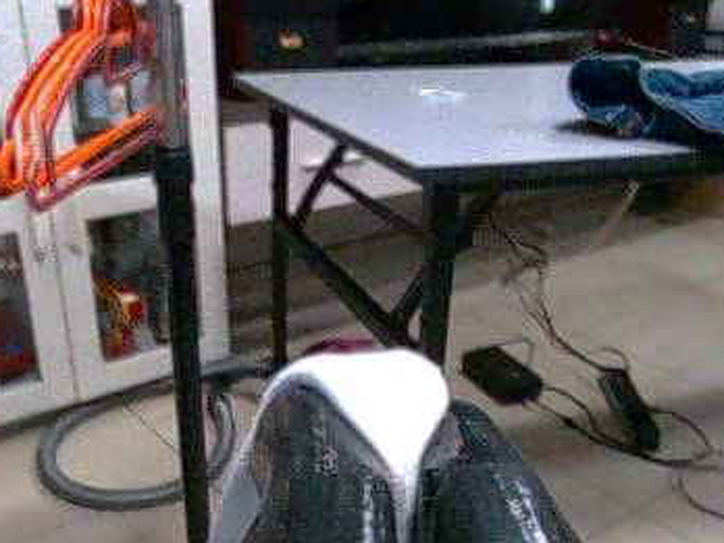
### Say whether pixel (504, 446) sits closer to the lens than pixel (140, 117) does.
yes

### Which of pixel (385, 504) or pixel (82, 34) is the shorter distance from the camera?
pixel (385, 504)

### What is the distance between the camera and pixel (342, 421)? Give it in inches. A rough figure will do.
3

